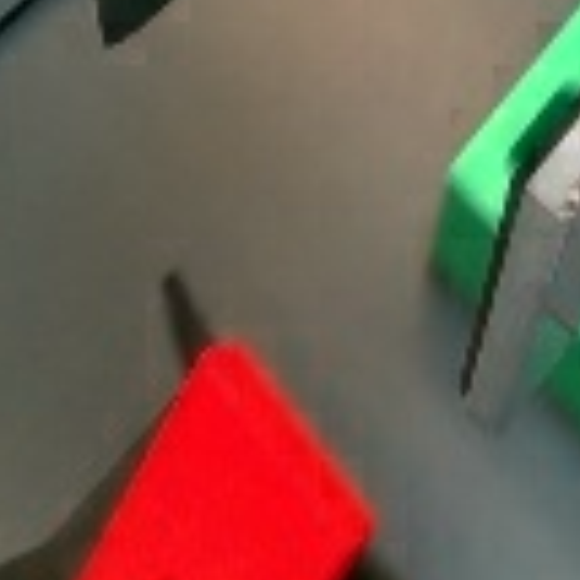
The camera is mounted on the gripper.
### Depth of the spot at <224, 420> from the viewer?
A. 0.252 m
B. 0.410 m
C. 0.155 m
A.

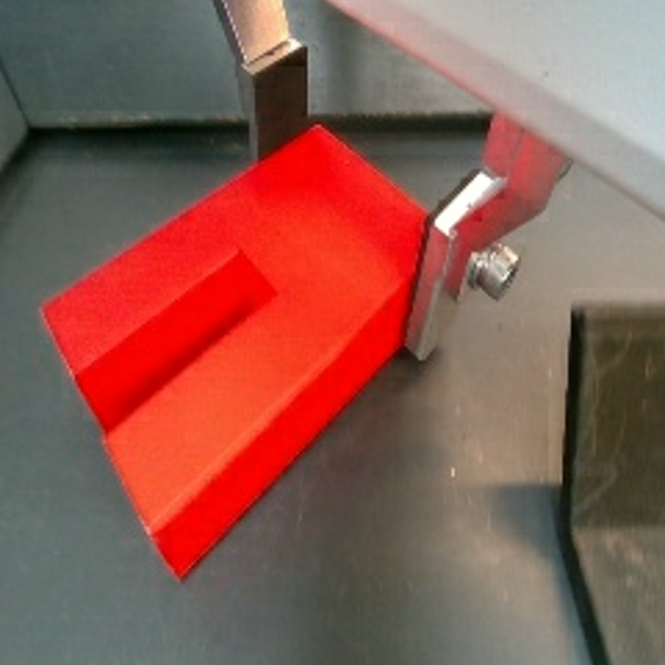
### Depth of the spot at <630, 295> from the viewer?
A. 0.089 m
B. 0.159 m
B.

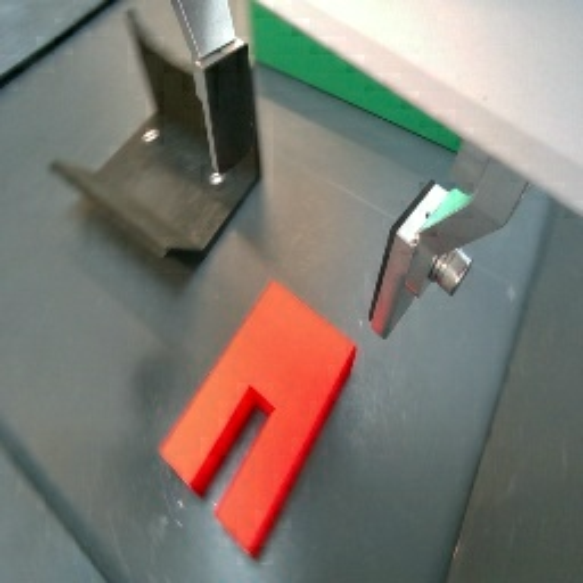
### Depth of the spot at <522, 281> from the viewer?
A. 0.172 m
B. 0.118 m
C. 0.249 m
C.

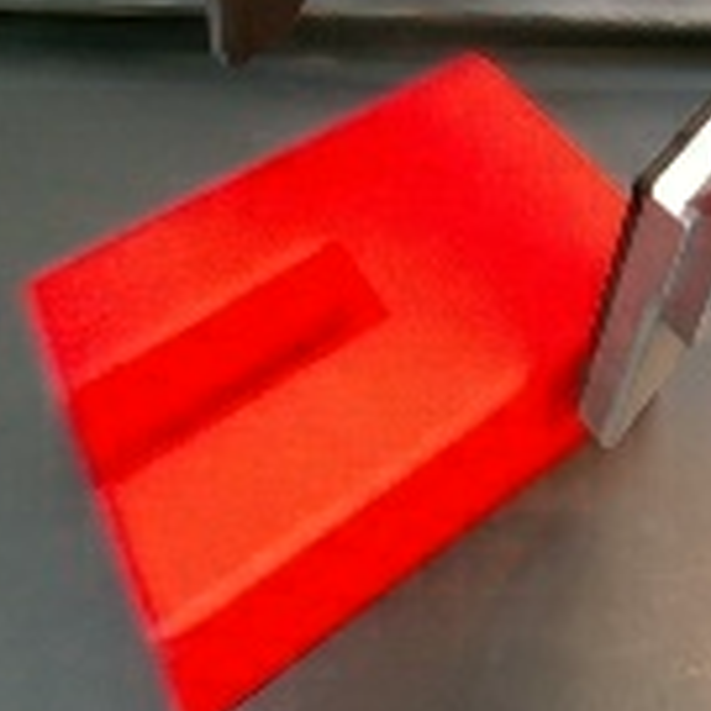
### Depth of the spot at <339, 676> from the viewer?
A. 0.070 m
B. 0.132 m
B.

